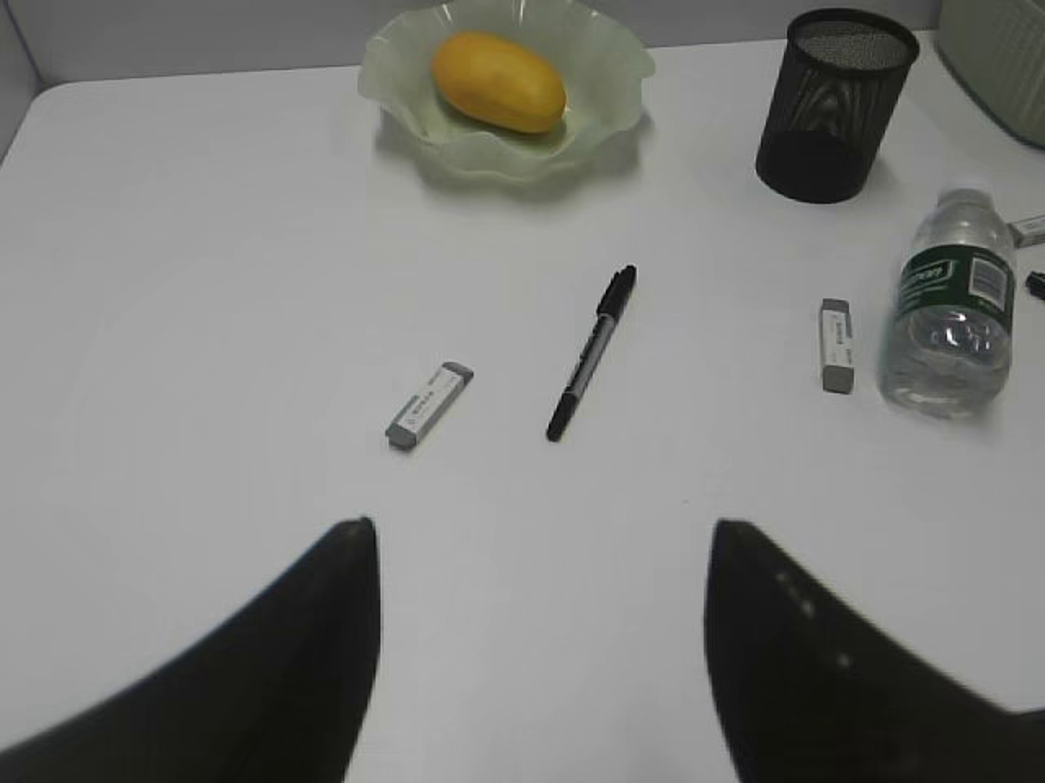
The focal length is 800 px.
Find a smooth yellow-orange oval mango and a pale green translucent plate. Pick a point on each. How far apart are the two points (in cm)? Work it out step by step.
Smooth yellow-orange oval mango: at (498, 82), depth: about 57.4 cm
Pale green translucent plate: at (604, 64), depth: about 61.6 cm
Offset in the image plane: about 8.5 cm
Depth offset = 61.6 - 57.4 = 4.2 cm
Total distance = sqrt(offset in the image plane^2 + depth offset^2) = sqrt(8.5^2 + 4.2^2) = 9.5 cm
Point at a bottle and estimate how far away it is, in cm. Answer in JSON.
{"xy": [949, 343], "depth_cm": 40.7}
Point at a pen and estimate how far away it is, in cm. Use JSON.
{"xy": [611, 305], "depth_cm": 47.7}
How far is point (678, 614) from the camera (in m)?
0.360
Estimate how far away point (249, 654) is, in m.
0.081
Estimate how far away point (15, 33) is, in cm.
61.6
